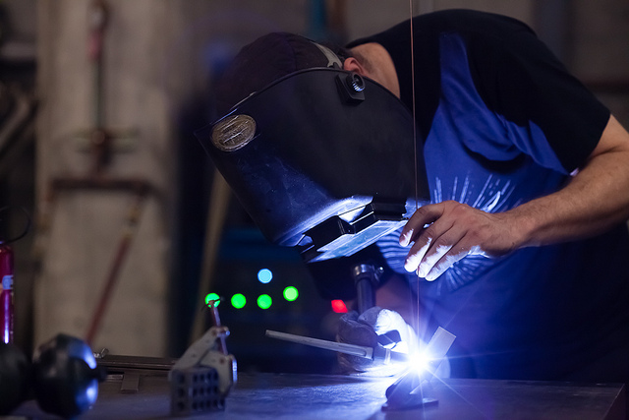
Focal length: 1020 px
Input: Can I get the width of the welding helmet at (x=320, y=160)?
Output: 0.24 m
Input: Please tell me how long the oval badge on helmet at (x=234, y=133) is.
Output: 0.06 m
